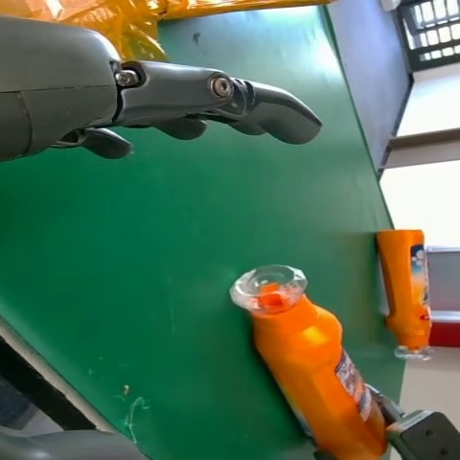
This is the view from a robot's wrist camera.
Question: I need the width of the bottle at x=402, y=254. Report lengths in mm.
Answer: 52 mm

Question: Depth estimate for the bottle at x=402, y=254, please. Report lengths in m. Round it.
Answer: 0.55 m

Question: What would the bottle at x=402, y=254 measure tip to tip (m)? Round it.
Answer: 0.18 m

